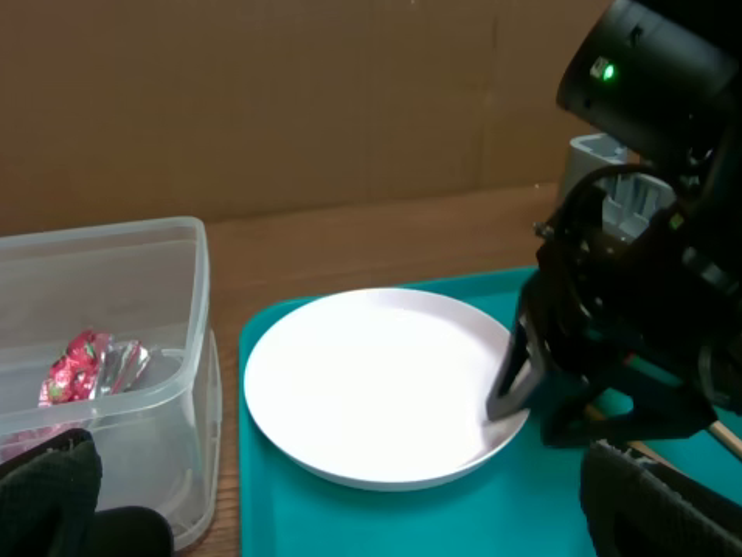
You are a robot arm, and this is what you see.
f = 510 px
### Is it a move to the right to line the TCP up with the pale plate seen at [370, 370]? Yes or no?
yes

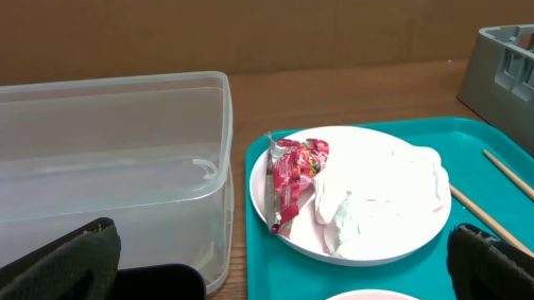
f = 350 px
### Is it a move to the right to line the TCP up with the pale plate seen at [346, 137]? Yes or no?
yes

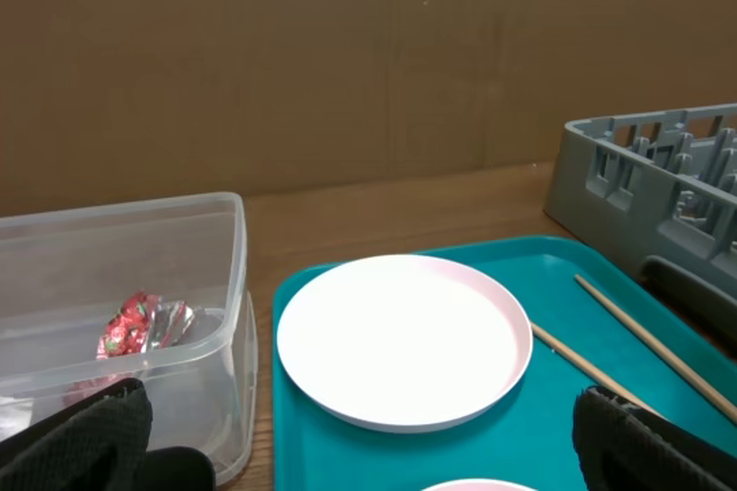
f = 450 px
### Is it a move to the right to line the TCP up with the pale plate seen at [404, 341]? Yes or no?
yes

